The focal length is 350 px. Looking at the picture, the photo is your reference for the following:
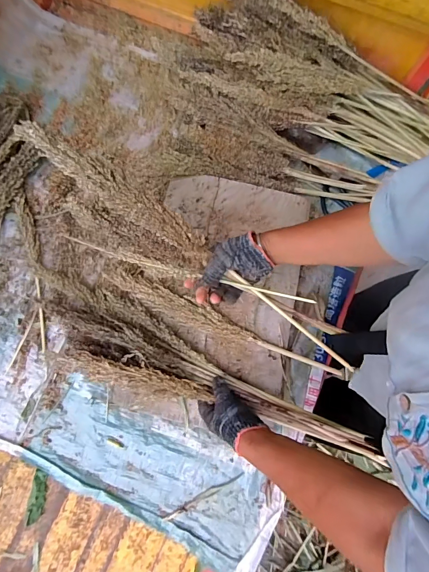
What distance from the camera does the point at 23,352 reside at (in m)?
0.717

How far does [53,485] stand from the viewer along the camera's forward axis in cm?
67.8

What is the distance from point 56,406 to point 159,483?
0.813 feet

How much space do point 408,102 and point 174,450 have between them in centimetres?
83.3

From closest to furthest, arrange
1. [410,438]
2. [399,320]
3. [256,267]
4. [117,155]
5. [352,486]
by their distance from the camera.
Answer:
[410,438] < [399,320] < [352,486] < [256,267] < [117,155]

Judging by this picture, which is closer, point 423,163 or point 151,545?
point 423,163

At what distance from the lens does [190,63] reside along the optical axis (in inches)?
29.25

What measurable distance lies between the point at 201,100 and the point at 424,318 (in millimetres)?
634

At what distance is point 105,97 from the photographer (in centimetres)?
80.5

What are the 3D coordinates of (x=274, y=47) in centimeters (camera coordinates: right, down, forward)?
(11.8, -47.5, 65.9)

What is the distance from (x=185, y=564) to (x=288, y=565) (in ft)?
2.139

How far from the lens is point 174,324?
67.4 cm

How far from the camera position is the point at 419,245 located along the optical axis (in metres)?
0.363

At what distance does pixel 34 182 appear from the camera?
0.780 meters

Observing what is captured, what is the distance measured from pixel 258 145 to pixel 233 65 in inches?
6.41

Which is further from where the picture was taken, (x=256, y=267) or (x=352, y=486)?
(x=256, y=267)

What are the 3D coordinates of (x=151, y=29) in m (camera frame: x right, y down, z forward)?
(-0.156, -0.642, 0.827)

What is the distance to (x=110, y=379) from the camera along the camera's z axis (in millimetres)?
593

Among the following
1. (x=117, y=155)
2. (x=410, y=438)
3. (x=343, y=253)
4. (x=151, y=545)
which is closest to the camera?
(x=410, y=438)

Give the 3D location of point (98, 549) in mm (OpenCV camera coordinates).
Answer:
(-212, 476, 666)

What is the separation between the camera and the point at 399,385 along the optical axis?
317 millimetres

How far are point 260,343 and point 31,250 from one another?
1.686 feet
